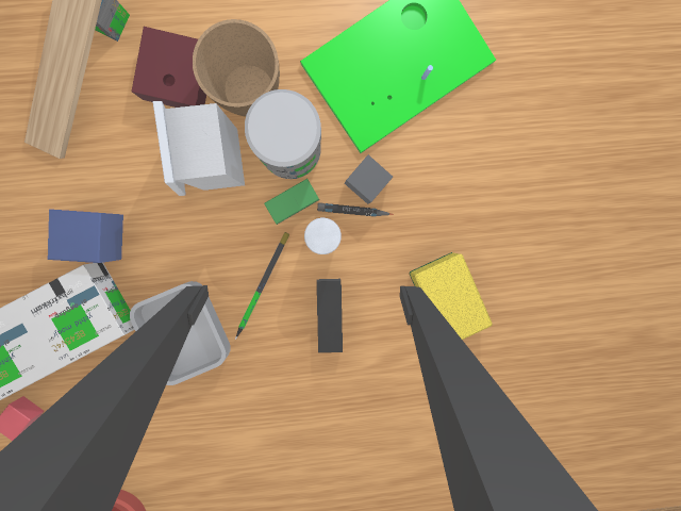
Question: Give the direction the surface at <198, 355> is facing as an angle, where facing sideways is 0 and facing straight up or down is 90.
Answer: approximately 90 deg

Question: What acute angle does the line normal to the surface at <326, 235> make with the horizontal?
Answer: approximately 90 deg

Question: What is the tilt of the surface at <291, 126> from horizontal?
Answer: approximately 0 deg

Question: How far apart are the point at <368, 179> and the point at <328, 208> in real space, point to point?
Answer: approximately 6.2 centimetres

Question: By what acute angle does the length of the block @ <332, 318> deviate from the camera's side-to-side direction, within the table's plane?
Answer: approximately 89 deg

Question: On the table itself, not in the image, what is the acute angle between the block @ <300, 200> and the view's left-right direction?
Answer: approximately 30 deg

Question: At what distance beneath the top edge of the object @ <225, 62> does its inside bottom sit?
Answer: approximately 8.1 centimetres

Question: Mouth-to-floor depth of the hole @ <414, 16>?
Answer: approximately 0.8 centimetres

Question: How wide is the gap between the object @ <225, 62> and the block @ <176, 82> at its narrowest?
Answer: approximately 1.0 centimetres

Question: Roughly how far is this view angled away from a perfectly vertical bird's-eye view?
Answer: approximately 4 deg

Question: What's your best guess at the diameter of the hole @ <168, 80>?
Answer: approximately 1.4 centimetres

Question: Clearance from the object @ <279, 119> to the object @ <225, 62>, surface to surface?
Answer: approximately 0.5 centimetres

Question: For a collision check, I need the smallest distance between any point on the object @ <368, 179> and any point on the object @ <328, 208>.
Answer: approximately 0.4 centimetres

